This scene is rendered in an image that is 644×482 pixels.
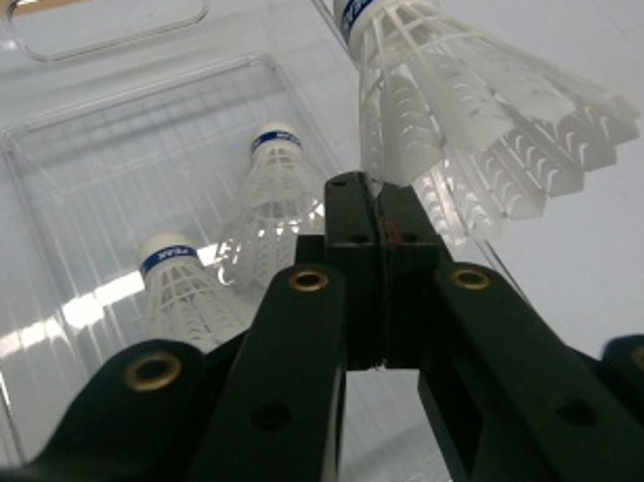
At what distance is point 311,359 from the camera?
0.062 metres

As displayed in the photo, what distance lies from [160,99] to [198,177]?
2.15 inches

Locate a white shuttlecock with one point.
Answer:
[462, 103]

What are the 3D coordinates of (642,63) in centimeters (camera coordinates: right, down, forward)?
(22.9, -12.6, 31.2)

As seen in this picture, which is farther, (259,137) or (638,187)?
(638,187)

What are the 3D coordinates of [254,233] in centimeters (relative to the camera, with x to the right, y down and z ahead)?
(-3.1, -0.3, 21.1)

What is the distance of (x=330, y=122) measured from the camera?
26.3 cm

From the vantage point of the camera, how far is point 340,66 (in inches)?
11.04

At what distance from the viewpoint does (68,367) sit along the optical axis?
0.651 ft

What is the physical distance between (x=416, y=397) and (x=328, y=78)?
7.39 inches

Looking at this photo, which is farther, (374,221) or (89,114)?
(89,114)

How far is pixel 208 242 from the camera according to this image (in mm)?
228

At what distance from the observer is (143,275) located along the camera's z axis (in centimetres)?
19.1

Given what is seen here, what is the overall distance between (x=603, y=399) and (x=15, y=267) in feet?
0.775

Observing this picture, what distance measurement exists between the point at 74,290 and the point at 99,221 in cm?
3.6

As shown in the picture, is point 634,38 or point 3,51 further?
point 634,38

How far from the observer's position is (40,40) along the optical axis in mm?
264

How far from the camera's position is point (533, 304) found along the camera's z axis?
0.232 m
